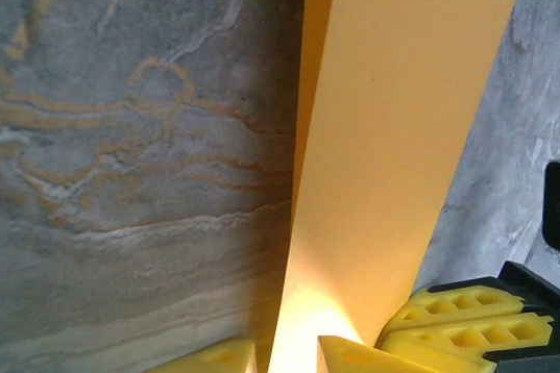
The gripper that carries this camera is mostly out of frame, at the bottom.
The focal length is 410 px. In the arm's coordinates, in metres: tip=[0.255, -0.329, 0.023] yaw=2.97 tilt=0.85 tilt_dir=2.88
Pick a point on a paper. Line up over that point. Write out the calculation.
Paper: at (399, 110)
Spot straight below the gripper: (257, 338)
Error right in the picture ≈ 0.050 m
Error up in the picture ≈ 0.045 m
Picture right, in the arm's axes = (cos(yaw), sin(yaw)) = (cos(2.97), sin(2.97)) = (-0.985, 0.171)
Picture up, in the arm's axes = (-sin(yaw), cos(yaw)) = (-0.171, -0.985)
Move = error right × picture right + error up × picture up = 0.050 × (-0.985, 0.171) + 0.045 × (-0.171, -0.985) = (-0.057, -0.036) m
Goal = tip + move = (0.255, -0.329) + (-0.057, -0.036) = (0.198, -0.365) m
Length of the move = √((-0.057)² + (-0.036)²) = 0.067 m
Lined up before moving (within 0.02 m)? 0.067 ≥ 0.02, so no
